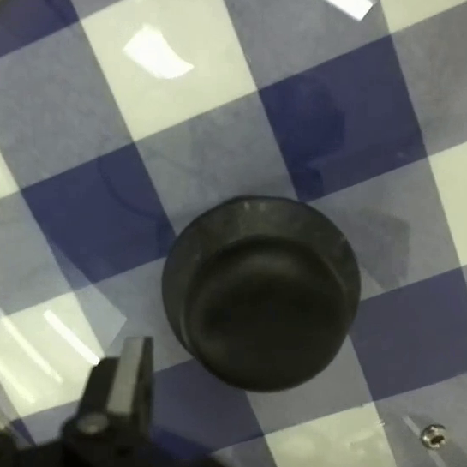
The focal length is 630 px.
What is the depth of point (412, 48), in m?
0.189
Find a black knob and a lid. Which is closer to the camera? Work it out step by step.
Black knob: at (261, 269), depth ≈ 16.0 cm
Lid: at (300, 175), depth ≈ 20.4 cm
Depths: 16.0 < 20.4
Closer to the camera: black knob
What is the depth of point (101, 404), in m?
0.126
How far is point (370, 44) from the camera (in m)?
0.190
